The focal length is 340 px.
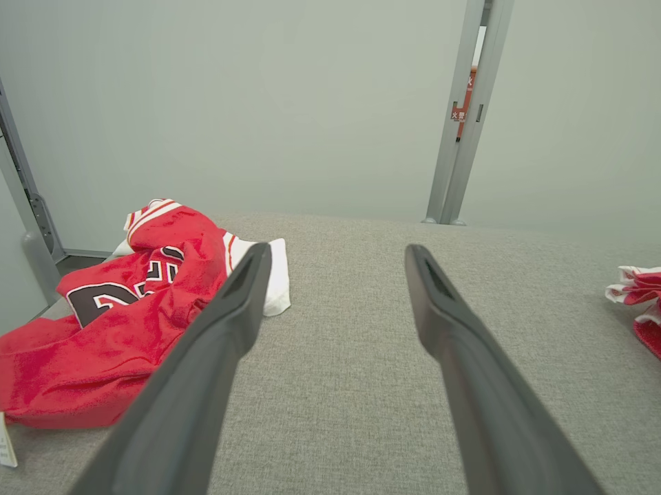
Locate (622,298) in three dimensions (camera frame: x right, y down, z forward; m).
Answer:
(0.266, 0.046, 0.301)

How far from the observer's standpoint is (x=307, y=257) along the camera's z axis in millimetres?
380

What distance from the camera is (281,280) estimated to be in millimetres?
318

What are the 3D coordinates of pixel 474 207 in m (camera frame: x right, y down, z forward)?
(0.336, -0.093, 0.783)

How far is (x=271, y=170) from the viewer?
0.757 m

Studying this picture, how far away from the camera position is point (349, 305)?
31.1 centimetres

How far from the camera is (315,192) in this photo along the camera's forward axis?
77.8 cm

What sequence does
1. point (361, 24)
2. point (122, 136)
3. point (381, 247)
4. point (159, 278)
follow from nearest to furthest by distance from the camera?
point (159, 278) < point (381, 247) < point (361, 24) < point (122, 136)

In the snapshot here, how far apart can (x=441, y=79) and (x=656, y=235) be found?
2.179ft

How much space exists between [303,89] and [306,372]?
0.589 metres

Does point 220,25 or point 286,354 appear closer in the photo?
point 286,354

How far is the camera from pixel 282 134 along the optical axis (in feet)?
2.347

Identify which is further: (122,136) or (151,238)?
(122,136)

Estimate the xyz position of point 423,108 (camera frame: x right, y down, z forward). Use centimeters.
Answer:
(19.0, -28.4, 67.6)

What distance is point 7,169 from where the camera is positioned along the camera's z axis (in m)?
0.573

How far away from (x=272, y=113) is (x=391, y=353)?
0.587m

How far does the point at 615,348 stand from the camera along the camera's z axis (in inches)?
10.93

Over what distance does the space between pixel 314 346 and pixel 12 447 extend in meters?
0.204

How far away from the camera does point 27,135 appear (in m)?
0.738

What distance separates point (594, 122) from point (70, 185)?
119.6 cm

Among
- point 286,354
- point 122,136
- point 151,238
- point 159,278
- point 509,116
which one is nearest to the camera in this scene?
point 286,354

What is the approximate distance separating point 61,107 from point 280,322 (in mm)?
783

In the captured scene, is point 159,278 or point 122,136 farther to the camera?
point 122,136
